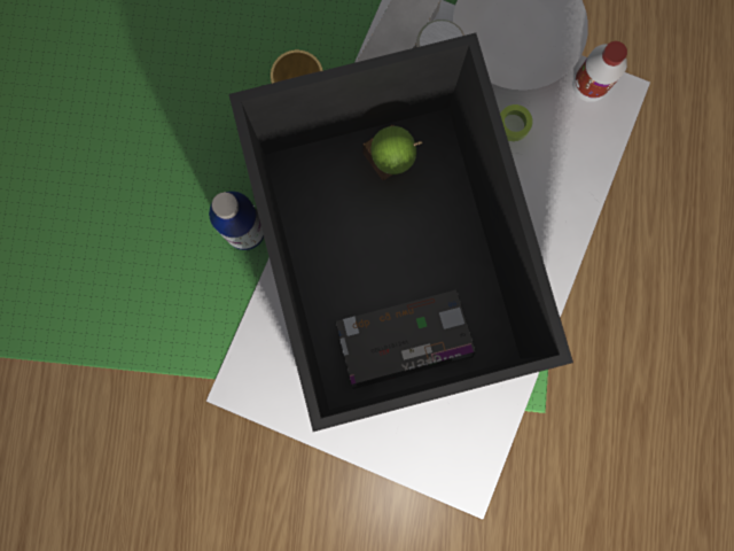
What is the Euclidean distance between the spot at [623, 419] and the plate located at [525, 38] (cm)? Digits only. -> 114.0
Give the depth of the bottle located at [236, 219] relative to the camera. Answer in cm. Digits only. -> 95.0
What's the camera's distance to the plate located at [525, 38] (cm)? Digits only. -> 112.4
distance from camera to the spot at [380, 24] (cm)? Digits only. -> 108.6
